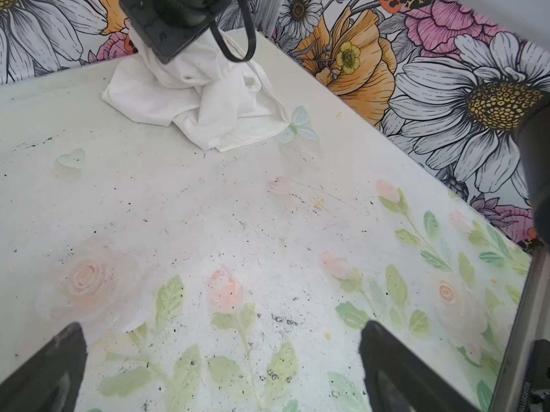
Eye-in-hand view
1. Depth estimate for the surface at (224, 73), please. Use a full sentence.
The surface at (224, 73) sits 41.4 centimetres from the camera.
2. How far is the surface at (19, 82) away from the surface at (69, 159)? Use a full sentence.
The direct distance between the surface at (19, 82) and the surface at (69, 159) works out to 16.7 centimetres.
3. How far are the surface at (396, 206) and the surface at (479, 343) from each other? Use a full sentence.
Going straight from the surface at (396, 206) to the surface at (479, 343) covers 19.2 centimetres.
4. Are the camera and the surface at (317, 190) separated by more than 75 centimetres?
no
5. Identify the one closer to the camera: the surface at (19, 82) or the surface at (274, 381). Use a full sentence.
The nearer to the camera, of the surface at (19, 82) and the surface at (274, 381), is the surface at (274, 381).
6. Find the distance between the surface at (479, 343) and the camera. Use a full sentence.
In camera coordinates, the surface at (479, 343) has a depth of 42.6 centimetres.
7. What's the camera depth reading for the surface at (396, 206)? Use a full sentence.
In camera coordinates, the surface at (396, 206) has a depth of 50.6 centimetres.
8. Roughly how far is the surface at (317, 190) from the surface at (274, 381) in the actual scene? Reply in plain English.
Straight-line distance, the surface at (317, 190) to the surface at (274, 381): 25.7 centimetres.
